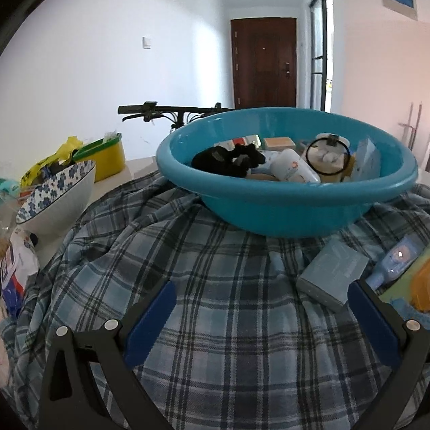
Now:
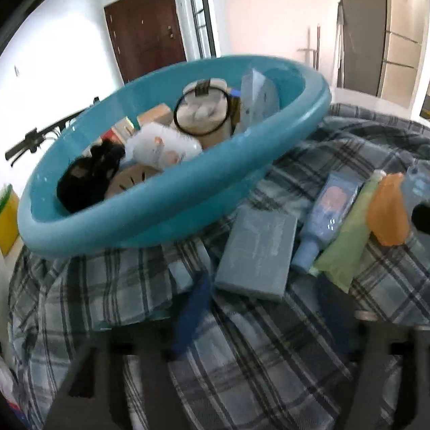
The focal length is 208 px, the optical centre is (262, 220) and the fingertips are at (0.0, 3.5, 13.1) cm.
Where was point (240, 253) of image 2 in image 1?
[323, 266]
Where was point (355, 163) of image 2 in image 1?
[421, 232]
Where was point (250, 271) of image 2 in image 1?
[327, 280]
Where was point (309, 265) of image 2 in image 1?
[372, 289]
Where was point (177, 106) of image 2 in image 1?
[310, 145]
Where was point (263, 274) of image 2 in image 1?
[335, 285]
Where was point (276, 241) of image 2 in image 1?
[350, 269]
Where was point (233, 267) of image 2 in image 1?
[315, 272]
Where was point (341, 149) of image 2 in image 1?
[414, 219]
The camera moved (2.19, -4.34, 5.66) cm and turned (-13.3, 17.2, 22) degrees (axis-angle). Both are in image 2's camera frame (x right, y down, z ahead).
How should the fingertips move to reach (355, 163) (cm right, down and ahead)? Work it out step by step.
Same point in image 1: (421, 232)
Lens distortion: too large to triangulate
Depth by eye: about 18.8 cm
Right of the camera: about 9.4 cm
Down from the camera: about -5.7 cm
Offset = (right, down, depth) - fingertips = (9.4, -5.7, 18.8) - (0.0, 3.5, 13.1) = (9.4, -9.2, 5.7) cm
If I closed now, would that point be between the fingertips? no
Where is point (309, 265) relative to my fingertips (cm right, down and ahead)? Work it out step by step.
Same point in image 1: (372, 289)
Lens distortion: noticeable, but triangulation still works here
Corrected for the turn = (372, 289) rotated by (13.3, -17.2, -22) degrees = (307, 206)
Shift in y = 206 - 265 = -59 px
Pixels from centre = 206 - 220 = -14 px
Depth = (focal length * move down - pixels from centre * move ahead) / shift = (208 * (-4.34) - (-14) * 5.66) / (-59) = (-902.72 - (-79.24)) / (-59) = -823.48 / (-59) = 14.0 cm
Right of the camera: about 3.3 cm
Down from the camera: about 3.1 cm
Offset = (right, down, depth) - fingertips = (3.3, 3.1, 14.0) - (0.0, 3.5, 13.1) = (3.3, -0.4, 0.9) cm
If I closed now, would that point be between the fingertips? maybe
